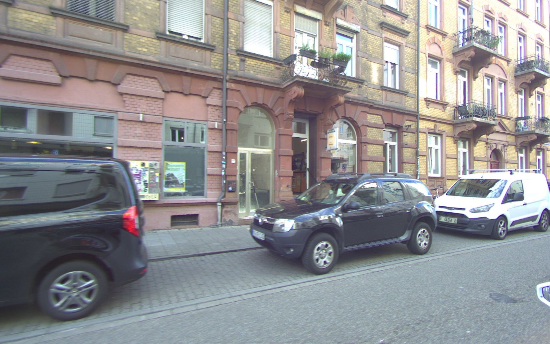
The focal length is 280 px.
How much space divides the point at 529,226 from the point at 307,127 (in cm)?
797

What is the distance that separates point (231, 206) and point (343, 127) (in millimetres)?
6621

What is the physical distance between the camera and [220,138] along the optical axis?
889cm

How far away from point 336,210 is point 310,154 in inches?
250

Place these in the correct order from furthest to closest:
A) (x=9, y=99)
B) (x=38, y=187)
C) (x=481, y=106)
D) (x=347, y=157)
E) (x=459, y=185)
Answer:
(x=481, y=106)
(x=347, y=157)
(x=459, y=185)
(x=9, y=99)
(x=38, y=187)

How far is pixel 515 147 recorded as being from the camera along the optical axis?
19.0 meters

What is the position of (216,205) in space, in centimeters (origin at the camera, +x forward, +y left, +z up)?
(857, 185, -91)

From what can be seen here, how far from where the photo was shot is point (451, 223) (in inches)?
311

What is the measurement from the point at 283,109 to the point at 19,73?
698cm

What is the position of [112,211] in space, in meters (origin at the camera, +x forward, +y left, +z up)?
(3.40, 1.99, -0.43)

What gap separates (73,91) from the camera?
7087 mm

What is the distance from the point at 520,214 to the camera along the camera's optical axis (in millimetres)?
8285

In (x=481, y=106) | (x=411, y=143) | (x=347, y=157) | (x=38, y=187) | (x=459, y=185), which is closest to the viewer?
(x=38, y=187)

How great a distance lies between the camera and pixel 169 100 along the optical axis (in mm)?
8228

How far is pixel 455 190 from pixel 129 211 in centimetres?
817

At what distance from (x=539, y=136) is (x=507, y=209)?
1486cm

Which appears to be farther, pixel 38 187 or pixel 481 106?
pixel 481 106

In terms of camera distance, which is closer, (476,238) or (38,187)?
(38,187)

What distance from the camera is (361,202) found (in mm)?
5827

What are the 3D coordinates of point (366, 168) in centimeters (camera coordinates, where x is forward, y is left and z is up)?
(1191, -377, 21)

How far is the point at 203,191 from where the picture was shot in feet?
28.2

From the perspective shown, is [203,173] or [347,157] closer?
[203,173]

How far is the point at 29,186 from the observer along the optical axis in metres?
3.02
